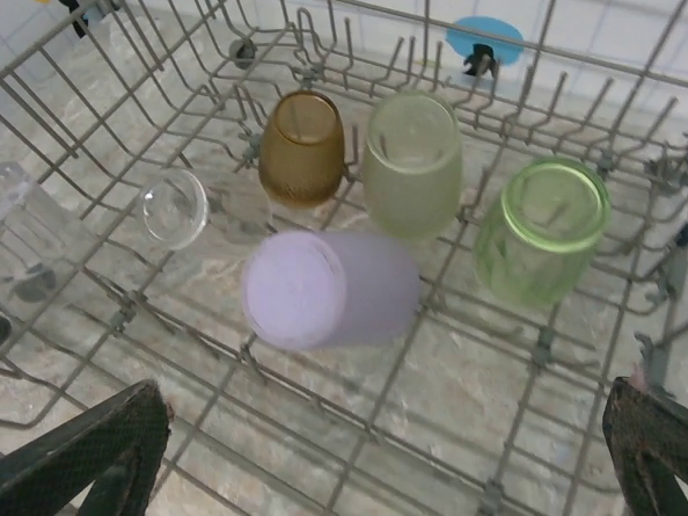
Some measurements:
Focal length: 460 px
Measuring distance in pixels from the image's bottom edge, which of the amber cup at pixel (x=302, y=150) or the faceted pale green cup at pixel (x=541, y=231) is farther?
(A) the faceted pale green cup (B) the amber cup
(B)
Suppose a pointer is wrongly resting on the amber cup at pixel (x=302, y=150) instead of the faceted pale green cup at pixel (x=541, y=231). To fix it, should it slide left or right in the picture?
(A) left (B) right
(B)
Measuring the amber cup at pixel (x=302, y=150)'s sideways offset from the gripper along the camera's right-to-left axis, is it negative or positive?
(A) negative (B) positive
(B)
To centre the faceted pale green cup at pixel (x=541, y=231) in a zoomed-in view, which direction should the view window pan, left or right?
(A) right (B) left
(A)
